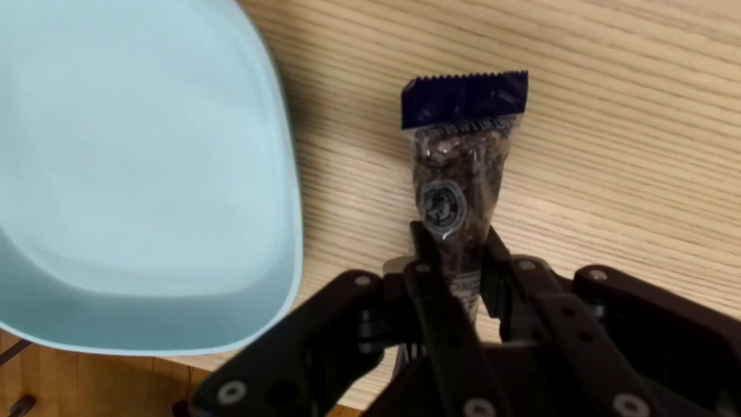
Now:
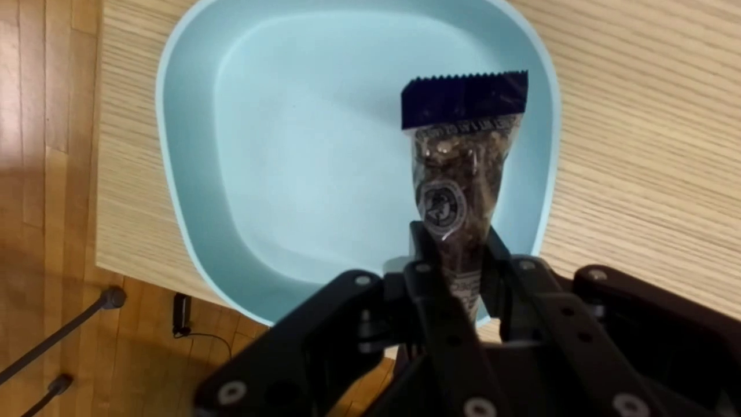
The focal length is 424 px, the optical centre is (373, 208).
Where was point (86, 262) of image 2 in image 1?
hidden
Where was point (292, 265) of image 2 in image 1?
[74, 263]
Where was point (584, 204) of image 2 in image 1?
[373, 178]
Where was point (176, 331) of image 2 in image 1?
hidden
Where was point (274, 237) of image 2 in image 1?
[47, 232]
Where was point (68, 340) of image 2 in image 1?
[28, 360]
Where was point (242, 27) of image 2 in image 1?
out of view
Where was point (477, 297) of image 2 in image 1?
on the gripper
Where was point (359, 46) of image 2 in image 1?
out of view
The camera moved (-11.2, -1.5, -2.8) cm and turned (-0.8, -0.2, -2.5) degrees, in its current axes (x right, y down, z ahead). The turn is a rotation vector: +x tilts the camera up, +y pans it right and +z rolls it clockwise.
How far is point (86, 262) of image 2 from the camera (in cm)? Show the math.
In image 1: hidden, so can't triangulate
Estimated depth ~ 123.6 cm
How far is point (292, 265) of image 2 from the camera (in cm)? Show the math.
In image 1: (74, 263)
Lens distortion: small
With the camera's turn undone = (74, 263) rotated by (0.8, 0.2, 2.5) degrees = (75, 244)
Parallax in x = 75 - 292 = -217 px
Pixels from centre = 75 - 373 = -298 px
Depth = (focal length * move right - pixels from centre * move ahead) / parallax = (424 * (-11.2) - (-298) * (-2.8)) / (-217) = (-4748.8 - 834.4) / (-217) = -5583.2 / (-217) = 25.7 cm
